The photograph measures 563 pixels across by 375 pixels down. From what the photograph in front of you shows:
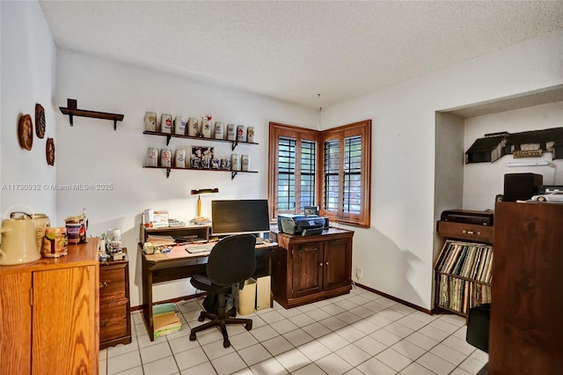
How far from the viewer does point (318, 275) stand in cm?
338

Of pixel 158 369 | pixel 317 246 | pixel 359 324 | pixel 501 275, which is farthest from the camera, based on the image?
pixel 317 246

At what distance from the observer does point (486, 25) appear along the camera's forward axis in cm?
215

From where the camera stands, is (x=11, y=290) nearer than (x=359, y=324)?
Yes

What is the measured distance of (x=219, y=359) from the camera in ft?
7.24

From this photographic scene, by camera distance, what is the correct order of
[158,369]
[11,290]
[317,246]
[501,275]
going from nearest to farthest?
[11,290]
[501,275]
[158,369]
[317,246]

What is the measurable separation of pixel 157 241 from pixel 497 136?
3890 millimetres

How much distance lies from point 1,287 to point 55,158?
2.00 m

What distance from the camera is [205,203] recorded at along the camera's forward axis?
345cm

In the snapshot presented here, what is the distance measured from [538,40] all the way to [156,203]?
3974mm

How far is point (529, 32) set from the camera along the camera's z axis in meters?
2.25

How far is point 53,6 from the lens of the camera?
2.00 m

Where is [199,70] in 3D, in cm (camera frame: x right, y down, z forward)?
(-92, -131, 307)

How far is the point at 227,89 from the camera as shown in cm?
358

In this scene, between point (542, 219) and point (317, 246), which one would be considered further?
point (317, 246)

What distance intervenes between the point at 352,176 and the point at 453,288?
1803 mm

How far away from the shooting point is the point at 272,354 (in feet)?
7.49

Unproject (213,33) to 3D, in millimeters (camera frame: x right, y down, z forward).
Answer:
(-580, -1307, 2326)

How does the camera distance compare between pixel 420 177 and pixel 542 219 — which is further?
pixel 420 177

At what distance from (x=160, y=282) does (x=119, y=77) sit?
7.54ft

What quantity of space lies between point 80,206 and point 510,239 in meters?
3.43

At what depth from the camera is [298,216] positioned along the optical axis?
336cm

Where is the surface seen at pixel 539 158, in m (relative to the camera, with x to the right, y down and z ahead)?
(2.64, -0.30, 2.79)
